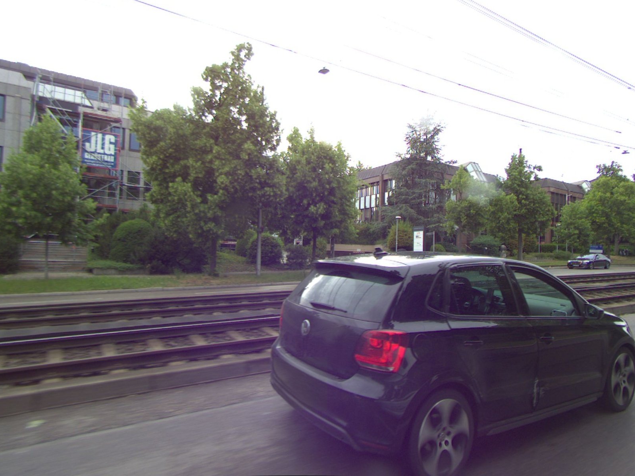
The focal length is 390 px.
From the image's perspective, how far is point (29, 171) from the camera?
48.1 ft

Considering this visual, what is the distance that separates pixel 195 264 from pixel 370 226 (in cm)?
3016

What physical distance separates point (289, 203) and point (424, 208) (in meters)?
24.3

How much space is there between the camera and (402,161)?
46.7 m

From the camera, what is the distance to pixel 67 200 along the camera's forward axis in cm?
1622

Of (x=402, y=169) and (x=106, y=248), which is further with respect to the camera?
(x=402, y=169)

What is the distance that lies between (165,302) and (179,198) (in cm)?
948

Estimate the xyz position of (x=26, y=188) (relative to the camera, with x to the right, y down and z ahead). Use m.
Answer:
(-11.50, -1.87, 14.88)

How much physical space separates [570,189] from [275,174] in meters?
63.0

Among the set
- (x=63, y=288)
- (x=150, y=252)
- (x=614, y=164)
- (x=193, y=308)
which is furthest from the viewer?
(x=614, y=164)

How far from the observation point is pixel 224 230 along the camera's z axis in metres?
22.6

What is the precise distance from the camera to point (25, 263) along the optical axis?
21214 mm

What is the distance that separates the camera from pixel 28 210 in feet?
48.6

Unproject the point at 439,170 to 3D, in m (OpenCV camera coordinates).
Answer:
(13.94, -7.44, 45.86)

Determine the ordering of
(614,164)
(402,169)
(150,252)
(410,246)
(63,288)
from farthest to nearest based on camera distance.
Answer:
(614,164), (402,169), (410,246), (150,252), (63,288)

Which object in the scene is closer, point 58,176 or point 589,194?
point 58,176

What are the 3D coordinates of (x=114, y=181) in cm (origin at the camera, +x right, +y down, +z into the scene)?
(-1580, -423, 2968)

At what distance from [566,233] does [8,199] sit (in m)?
48.7

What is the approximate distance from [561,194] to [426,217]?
22.4m

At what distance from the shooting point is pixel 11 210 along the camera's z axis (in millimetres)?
14996

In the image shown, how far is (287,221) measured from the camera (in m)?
23.0

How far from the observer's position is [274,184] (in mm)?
18895

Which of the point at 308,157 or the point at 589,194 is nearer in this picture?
the point at 308,157
